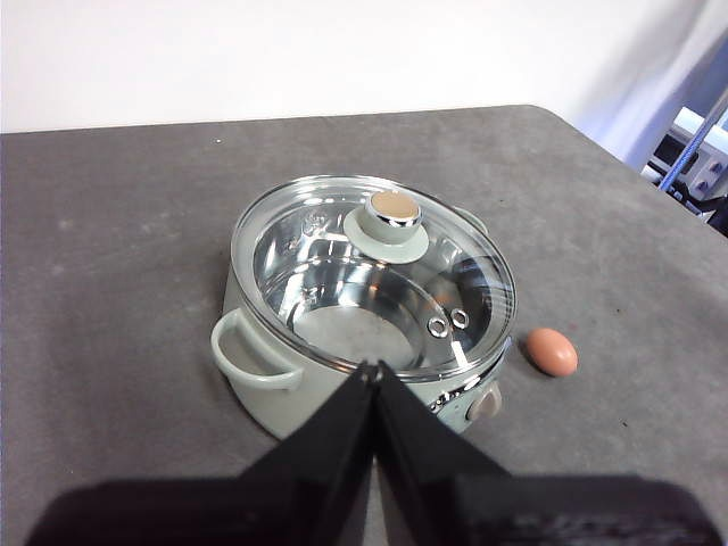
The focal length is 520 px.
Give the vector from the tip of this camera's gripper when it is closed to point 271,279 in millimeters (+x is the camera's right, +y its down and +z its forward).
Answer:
(-88, -22, 318)

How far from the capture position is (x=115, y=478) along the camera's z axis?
0.389m

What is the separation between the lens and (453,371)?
14.21 inches

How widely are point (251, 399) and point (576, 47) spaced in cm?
106.5

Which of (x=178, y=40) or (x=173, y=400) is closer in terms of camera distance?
(x=173, y=400)

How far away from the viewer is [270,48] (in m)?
0.773

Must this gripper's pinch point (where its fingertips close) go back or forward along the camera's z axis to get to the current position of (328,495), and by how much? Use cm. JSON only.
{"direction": "back", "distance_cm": 5.8}

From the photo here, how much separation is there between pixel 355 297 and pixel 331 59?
1.564 ft

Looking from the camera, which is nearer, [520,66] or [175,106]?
[175,106]

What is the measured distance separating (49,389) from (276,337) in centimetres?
22.0

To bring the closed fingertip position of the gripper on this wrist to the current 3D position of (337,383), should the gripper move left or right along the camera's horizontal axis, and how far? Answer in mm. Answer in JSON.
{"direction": "left", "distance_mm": 24}

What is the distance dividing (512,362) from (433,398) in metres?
0.237

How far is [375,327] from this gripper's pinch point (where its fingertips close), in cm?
40.1

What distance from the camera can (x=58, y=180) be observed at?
614mm

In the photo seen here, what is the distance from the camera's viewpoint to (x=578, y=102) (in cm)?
126.3

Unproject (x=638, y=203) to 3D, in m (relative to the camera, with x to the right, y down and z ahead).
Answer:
(0.467, -0.124, 0.911)

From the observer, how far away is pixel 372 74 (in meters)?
0.901

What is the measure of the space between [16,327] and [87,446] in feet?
0.467

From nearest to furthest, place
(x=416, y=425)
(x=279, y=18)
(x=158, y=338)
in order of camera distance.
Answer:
1. (x=416, y=425)
2. (x=158, y=338)
3. (x=279, y=18)

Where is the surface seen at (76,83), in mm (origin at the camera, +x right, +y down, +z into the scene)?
(-382, -246, 670)

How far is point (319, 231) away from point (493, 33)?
0.698 meters

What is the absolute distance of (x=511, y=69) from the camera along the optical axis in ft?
3.492

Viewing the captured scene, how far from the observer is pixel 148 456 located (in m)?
0.406

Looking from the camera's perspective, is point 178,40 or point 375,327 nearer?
point 375,327

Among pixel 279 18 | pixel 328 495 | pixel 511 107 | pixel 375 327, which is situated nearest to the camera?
pixel 328 495

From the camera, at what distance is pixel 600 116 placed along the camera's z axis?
1.347 meters

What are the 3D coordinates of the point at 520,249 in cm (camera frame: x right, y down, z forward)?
(20.8, -3.4, 72.7)
